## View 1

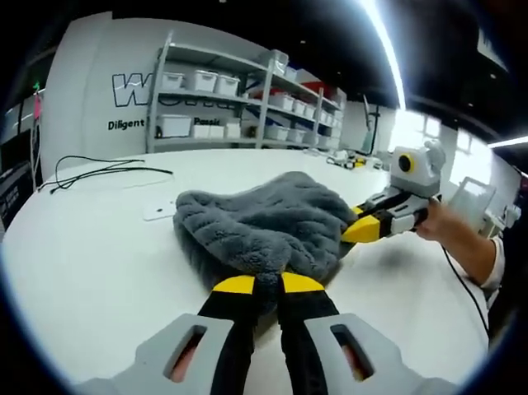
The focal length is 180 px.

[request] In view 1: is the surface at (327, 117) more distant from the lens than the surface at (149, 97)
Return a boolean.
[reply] True
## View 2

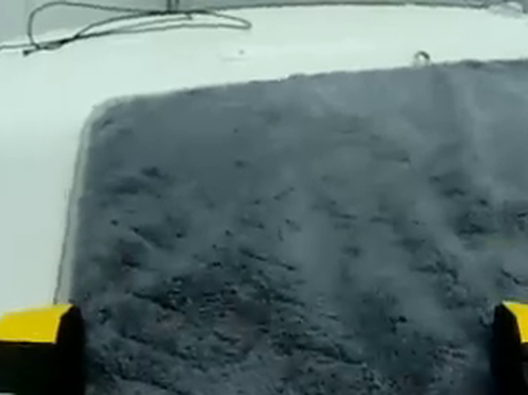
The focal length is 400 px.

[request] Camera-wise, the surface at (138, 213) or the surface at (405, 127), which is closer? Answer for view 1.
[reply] surface at (138, 213)
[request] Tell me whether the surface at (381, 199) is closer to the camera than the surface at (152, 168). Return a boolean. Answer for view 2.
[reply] True
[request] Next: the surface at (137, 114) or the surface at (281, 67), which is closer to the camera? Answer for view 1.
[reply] surface at (137, 114)
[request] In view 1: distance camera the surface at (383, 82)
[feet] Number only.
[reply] 10.0
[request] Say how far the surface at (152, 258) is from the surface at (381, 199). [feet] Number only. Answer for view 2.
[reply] 0.4
